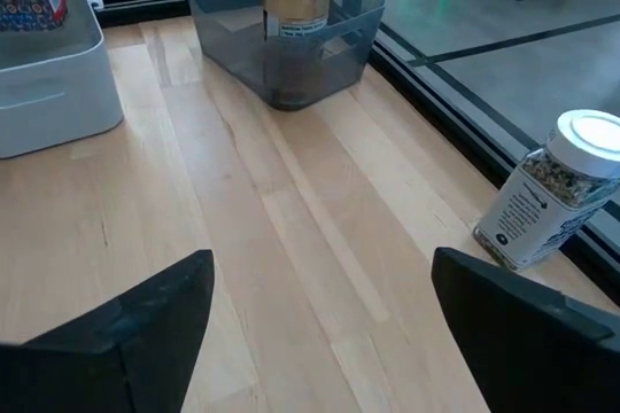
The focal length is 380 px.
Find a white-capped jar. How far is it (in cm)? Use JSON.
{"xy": [567, 177], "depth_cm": 21.0}
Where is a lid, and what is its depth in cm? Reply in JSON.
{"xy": [596, 143], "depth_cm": 19.9}
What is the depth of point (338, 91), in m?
0.409
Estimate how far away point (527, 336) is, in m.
0.071
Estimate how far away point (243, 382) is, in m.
0.219
